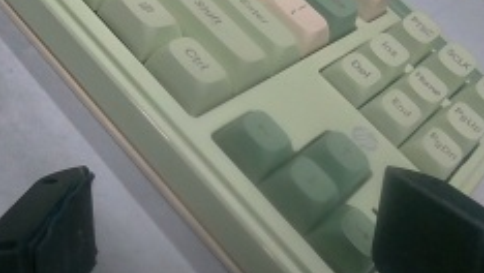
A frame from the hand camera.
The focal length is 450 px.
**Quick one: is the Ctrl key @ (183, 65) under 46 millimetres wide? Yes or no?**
Yes

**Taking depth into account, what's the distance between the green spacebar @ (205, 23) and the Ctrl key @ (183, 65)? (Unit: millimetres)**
In the real scene, the green spacebar @ (205, 23) and the Ctrl key @ (183, 65) are separated by 21 millimetres, point to point.

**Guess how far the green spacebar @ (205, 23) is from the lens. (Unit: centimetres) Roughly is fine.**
The z-distance from the camera to the green spacebar @ (205, 23) is 14 centimetres.

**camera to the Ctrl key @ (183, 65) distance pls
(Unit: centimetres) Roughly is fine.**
The camera is separated from the Ctrl key @ (183, 65) by 13 centimetres.

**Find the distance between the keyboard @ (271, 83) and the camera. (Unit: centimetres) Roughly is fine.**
Along the camera's viewing axis, the keyboard @ (271, 83) is 15 centimetres out.

